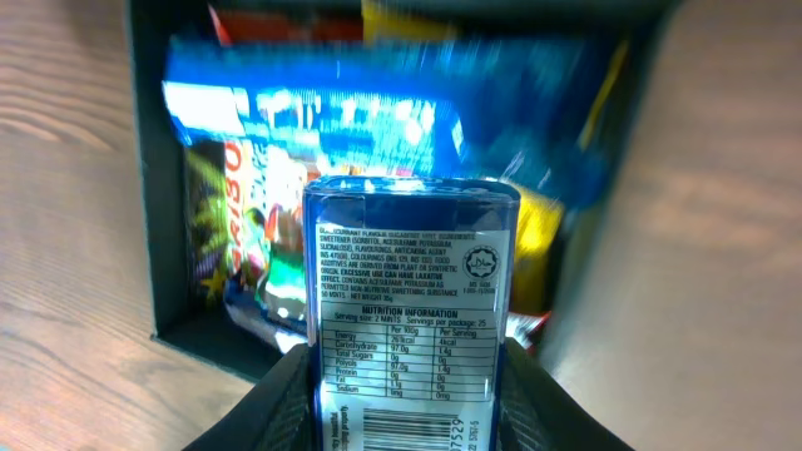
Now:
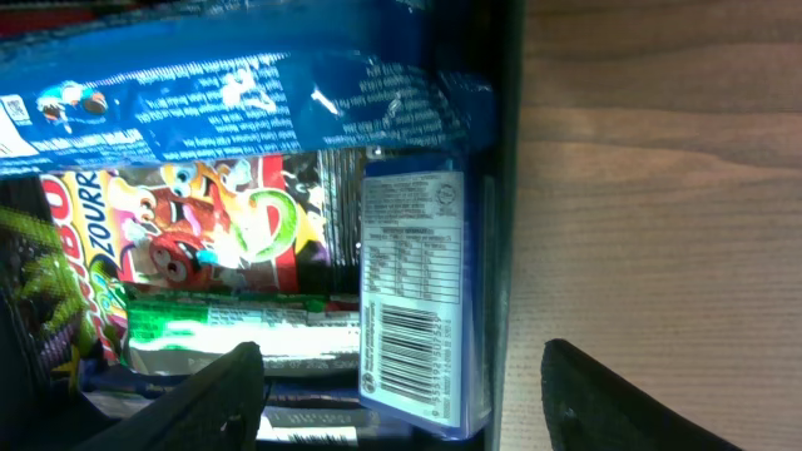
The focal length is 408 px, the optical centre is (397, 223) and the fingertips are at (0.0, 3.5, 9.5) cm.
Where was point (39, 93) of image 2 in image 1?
[259, 90]
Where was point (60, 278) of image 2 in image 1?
[219, 215]
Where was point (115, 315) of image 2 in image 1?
[254, 255]
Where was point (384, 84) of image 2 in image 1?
[514, 141]
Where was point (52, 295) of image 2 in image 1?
[211, 227]
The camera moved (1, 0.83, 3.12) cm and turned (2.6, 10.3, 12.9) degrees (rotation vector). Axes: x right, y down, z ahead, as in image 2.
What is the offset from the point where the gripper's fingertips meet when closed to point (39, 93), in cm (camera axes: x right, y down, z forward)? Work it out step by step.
In image 1: (259, 90)
Lens distortion: small
Without the rotation = (259, 90) rotated by (-2.6, -10.3, -12.9) degrees = (147, 144)
Disparity in x = 147 - 39 = 108 px
Pixels from centre = 147 - 397 = -250 px
Depth = (focal length * move right - pixels from centre * move ahead) / disparity = (408 * 1 - (-250) * 3.12) / 108 = (408 - (-780)) / 108 = 1188 / 108 = 11.0 cm
Right of the camera ≈ -9.8 cm
Down from the camera ≈ -3.6 cm
Offset = (right, down, depth) - fingertips = (-9.8, -3.6, 11.0) - (0.0, 3.5, 9.5) = (-9.8, -7.1, 1.5) cm
Between the fingers? no
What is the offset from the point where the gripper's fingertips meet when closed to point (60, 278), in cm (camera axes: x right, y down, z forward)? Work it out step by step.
In image 1: (219, 215)
Lens distortion: small
Without the rotation = (219, 215) rotated by (-2.6, -10.3, -12.9) degrees = (128, 287)
Disparity in x = 128 - 60 = 68 px
Pixels from centre = 128 - 397 = -269 px
Depth = (focal length * move right - pixels from centre * move ahead) / disparity = (408 * 1 - (-269) * 3.12) / 68 = (408 - (-839.28)) / 68 = 1247.28 / 68 = 18.3 cm
Right of the camera ≈ -15.3 cm
Down from the camera ≈ 2.5 cm
Offset = (right, down, depth) - fingertips = (-15.3, 2.5, 18.3) - (0.0, 3.5, 9.5) = (-15.3, -1.0, 8.8) cm
Between the fingers? no
